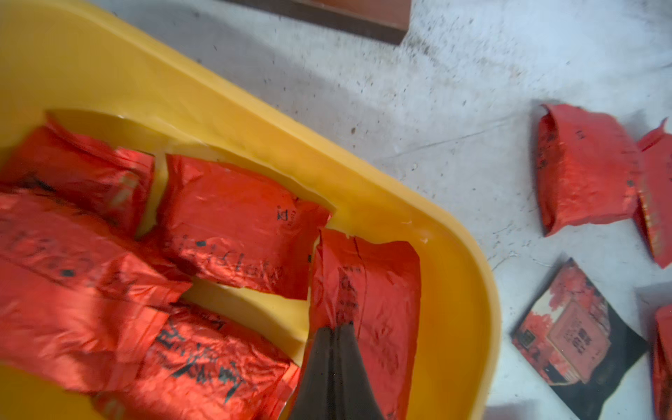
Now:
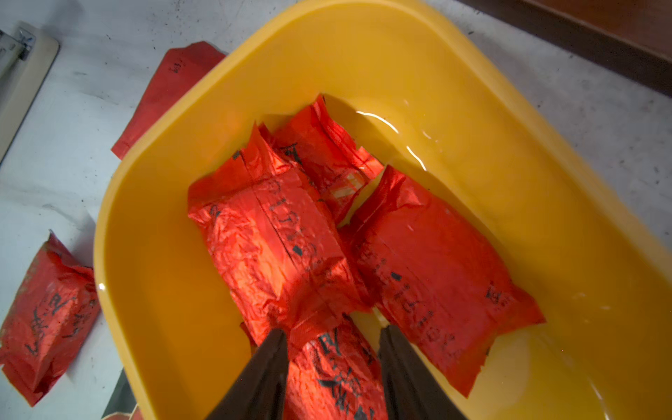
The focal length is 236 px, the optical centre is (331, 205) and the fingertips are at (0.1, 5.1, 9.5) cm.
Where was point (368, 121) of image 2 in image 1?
[132, 121]
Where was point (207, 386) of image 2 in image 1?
out of view
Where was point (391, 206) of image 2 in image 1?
[178, 187]
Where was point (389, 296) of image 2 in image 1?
[204, 263]
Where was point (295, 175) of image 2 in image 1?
[29, 202]
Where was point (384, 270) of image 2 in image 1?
[189, 243]
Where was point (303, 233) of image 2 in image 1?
[68, 253]
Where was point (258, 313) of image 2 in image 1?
[53, 360]
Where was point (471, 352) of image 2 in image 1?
[290, 264]
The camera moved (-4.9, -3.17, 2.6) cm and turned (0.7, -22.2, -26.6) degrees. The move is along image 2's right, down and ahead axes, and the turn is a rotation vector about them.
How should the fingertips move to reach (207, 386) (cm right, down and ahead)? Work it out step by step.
In image 1: out of view, so can't triangulate
Estimated depth ≈ 10.1 cm
Right of the camera ≈ -5.3 cm
Down from the camera ≈ 7.3 cm
From the fingertips = (right, down, depth) - fingertips = (-5.3, 7.3, 10.1) - (0.1, 5.1, 9.5) = (-5.4, 2.2, 0.6) cm
Would the fingertips close on that exact spot? no
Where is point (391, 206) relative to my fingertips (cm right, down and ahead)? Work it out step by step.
In image 1: (178, 187)
Lens distortion: small
Corrected for the turn = (178, 187) rotated by (-0.7, 22.2, 26.6) degrees = (303, 154)
Disparity in x = 303 - 391 = -88 px
Pixels from centre = 303 - 331 = -28 px
Depth = (focal length · move right - pixels from centre · move ahead) / disparity = (236 · (-4.9) - (-28) · 2.6) / (-88) = (-1156.4 - (-72.8)) / (-88) = -1083.6 / (-88) = 12.3 cm
Right of the camera = (x - centre x) · depth / focal length = (391 - 331) · 12.3 / 236 = 3.1 cm
Down from the camera = (y - centre y) · depth / focal length = (206 - 205) · 12.3 / 236 = 0.1 cm
From the fingertips = (right, down, depth) - fingertips = (3.1, 0.1, 12.3) - (0.1, 5.1, 9.5) = (3.0, -5.0, 2.8) cm
Would the fingertips close on that exact spot? no
